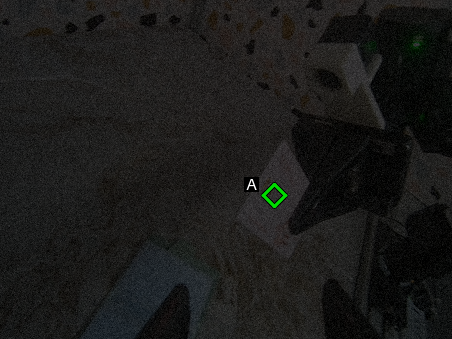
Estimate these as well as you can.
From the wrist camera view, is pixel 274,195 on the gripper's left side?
no
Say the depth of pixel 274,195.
159 mm
